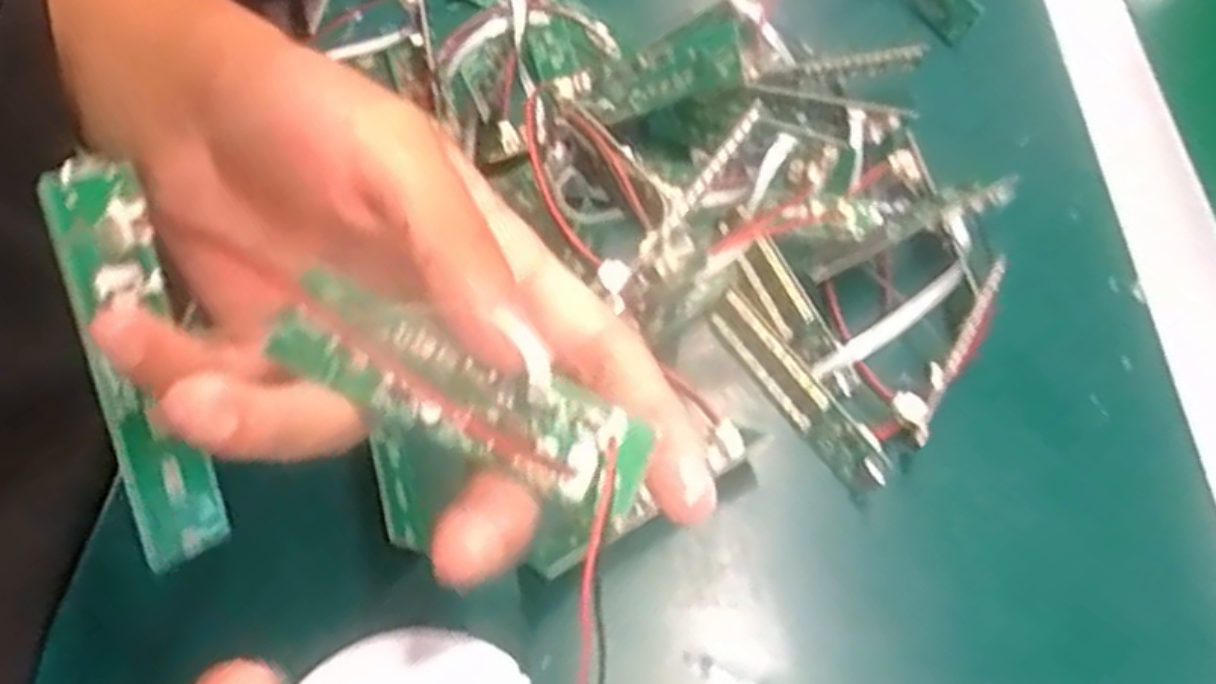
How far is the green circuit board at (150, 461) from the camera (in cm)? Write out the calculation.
Opposite edges: (78, 157), (196, 556)
True size ≈ 8.5 cm
Size in pixels = √((196 − 78)² + (556 − 157)²) = 416 px
Focal length ≈ 1020 px
Distance = focal length × true size ÷ size in pixels = 1020 × 8.5 ÷ 416 = 20.8 cm
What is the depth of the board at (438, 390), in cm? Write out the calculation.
Opposite edges: (287, 312), (641, 484)
True size ≈ 8.1 cm
Size in pixels = √((641 − 287)² + (484 − 312)²) = 394 px
Distance = focal length × true size ÷ size in pixels = 1020 × 8.1 ÷ 394 = 21.0 cm
